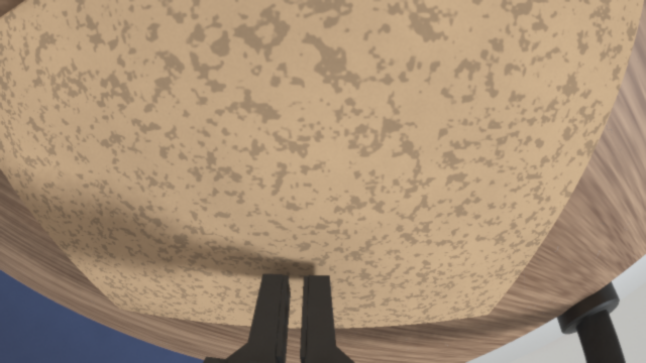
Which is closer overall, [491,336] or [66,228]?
[66,228]

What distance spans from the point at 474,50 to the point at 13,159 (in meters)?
0.174

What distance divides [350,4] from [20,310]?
657mm

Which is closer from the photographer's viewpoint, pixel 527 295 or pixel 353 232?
pixel 353 232

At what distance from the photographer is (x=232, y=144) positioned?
0.282 feet

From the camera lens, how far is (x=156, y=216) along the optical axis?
108 mm

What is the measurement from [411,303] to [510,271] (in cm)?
5.3

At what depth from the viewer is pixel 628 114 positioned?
11.1cm

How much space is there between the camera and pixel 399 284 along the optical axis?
0.446 ft

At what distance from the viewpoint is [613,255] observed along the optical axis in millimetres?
204

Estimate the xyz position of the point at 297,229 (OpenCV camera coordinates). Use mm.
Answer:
(-9, 17, 110)

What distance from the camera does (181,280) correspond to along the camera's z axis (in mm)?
141

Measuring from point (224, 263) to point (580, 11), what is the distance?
0.153 metres

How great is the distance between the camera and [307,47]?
0.221ft

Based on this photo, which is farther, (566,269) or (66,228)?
(566,269)

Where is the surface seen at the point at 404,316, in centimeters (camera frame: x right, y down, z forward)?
(4.5, 7.5, 16.1)

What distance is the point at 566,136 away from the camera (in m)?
0.080
